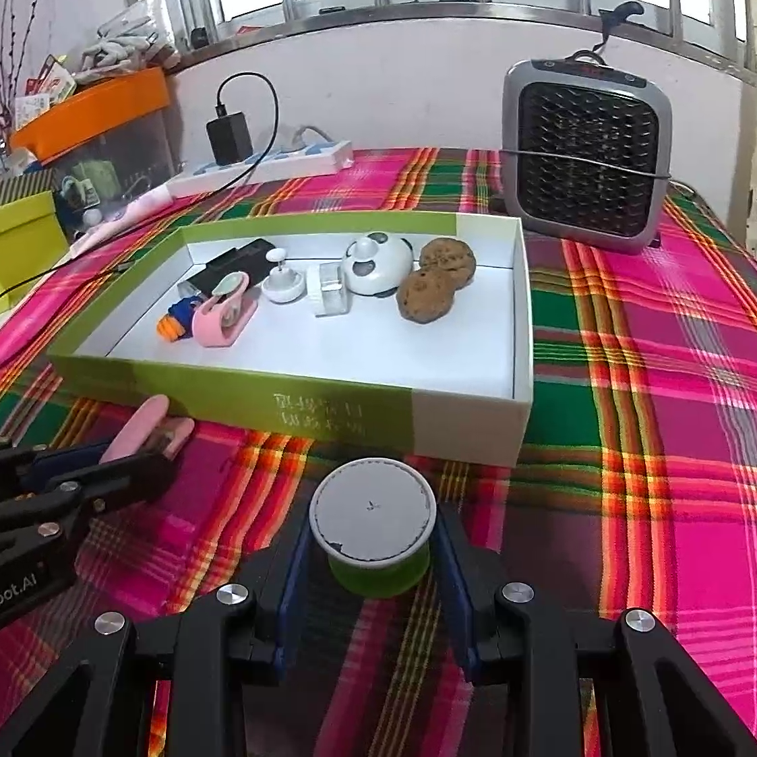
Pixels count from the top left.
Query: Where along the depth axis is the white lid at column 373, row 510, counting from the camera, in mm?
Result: Depth: 106 millimetres.
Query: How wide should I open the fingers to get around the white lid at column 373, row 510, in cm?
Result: It measures about 3.3 centimetres.
